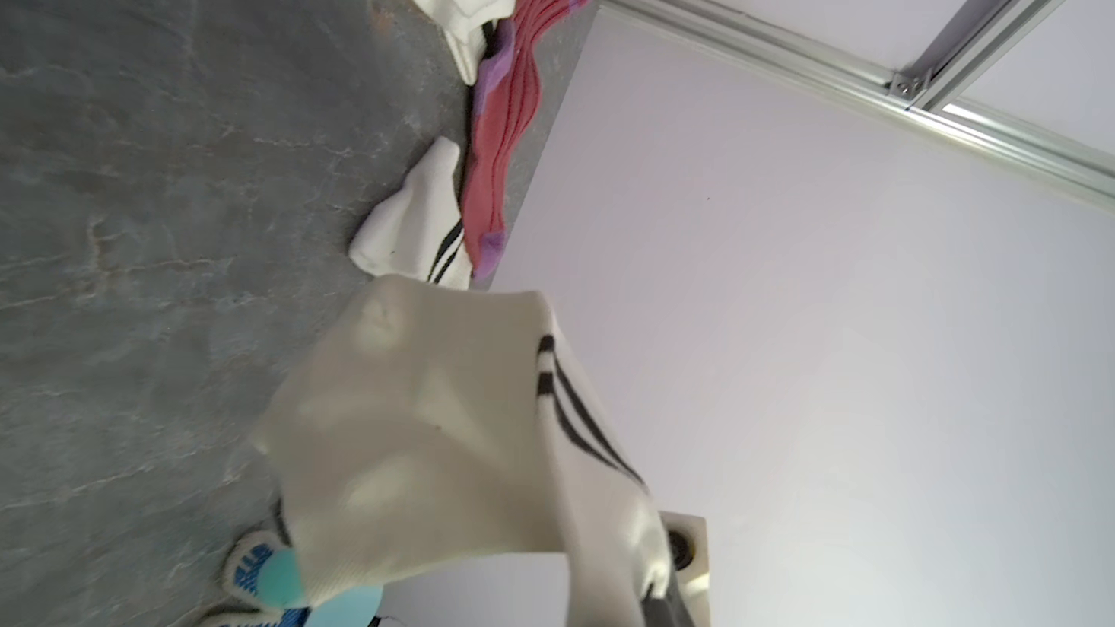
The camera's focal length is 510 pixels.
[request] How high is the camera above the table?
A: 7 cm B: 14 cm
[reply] B
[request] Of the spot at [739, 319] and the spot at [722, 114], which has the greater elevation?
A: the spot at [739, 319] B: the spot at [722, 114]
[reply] A
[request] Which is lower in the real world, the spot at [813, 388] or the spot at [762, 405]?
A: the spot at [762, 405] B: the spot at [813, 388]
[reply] A
